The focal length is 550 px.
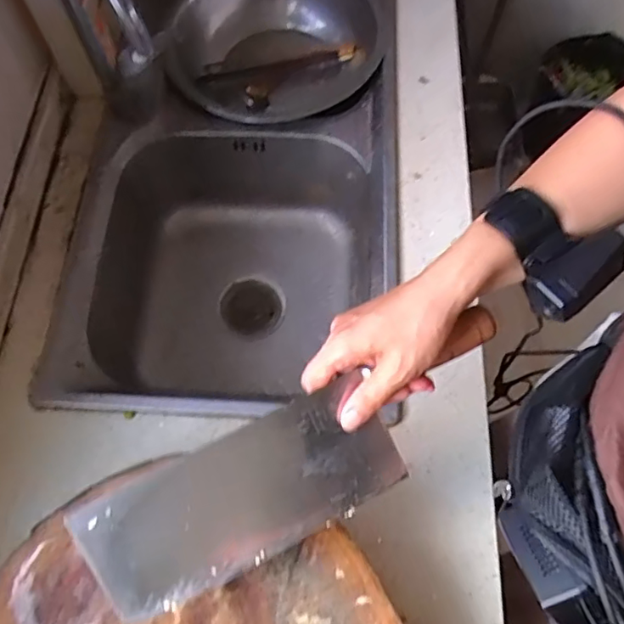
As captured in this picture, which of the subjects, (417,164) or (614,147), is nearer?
(614,147)

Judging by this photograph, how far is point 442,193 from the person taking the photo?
69.6 centimetres

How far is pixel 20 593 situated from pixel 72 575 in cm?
4.2

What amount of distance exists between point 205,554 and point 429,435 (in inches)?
10.70

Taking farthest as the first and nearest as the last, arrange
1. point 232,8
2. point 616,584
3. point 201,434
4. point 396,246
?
point 232,8 > point 396,246 > point 201,434 > point 616,584

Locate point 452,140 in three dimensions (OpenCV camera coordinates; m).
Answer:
(0.183, -0.225, 0.728)

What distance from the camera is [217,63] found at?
2.925 feet

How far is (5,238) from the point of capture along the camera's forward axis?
0.628 metres

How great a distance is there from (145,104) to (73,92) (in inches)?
5.12

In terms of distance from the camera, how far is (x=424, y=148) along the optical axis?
724 millimetres

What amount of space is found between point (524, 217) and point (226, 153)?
1.718ft

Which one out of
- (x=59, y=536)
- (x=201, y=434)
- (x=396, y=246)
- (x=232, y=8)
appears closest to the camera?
(x=59, y=536)

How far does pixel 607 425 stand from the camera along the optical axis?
38.6 cm

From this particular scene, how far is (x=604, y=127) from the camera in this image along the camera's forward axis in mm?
381

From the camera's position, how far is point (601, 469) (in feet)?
1.259

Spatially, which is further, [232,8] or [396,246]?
[232,8]

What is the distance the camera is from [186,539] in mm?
386

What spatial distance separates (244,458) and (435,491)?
25.1cm

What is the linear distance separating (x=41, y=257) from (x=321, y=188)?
0.422 metres

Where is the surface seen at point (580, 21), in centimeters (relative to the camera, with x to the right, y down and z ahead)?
(68.4, -74.3, 143.5)

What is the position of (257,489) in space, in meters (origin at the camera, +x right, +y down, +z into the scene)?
(-0.039, 0.127, 0.393)

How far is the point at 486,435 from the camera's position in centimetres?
57.1
